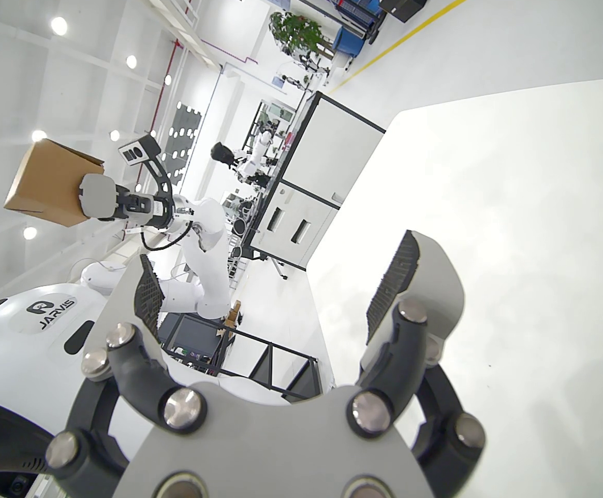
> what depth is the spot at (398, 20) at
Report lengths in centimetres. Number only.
331.0
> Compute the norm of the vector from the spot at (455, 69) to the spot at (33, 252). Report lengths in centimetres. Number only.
587.3
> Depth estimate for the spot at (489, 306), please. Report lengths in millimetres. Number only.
306
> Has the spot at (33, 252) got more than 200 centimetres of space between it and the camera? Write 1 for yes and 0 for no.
1
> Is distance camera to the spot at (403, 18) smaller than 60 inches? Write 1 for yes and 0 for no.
0
